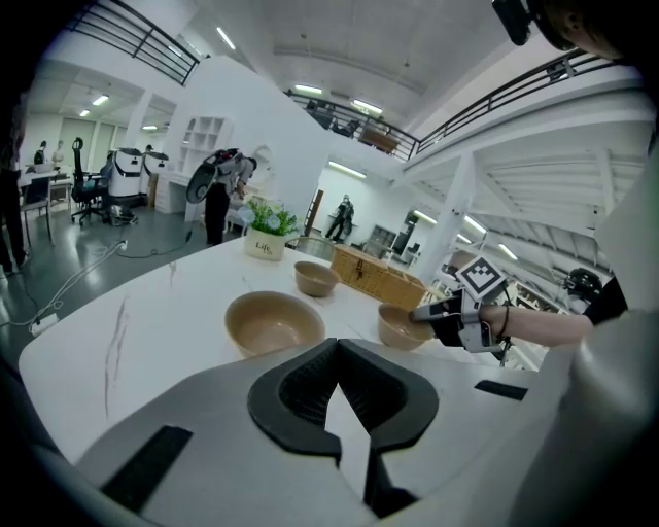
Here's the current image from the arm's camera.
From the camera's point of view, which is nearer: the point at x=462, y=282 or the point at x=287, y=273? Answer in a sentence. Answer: The nearer one is the point at x=462, y=282.
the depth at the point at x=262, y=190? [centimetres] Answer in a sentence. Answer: That's 236.0 cm.
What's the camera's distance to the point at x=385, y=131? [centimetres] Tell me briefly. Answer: Approximately 329.5 cm.
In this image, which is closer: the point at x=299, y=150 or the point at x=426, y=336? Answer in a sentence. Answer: It's the point at x=426, y=336.
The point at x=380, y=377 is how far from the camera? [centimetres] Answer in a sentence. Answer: That's 6.5 cm.
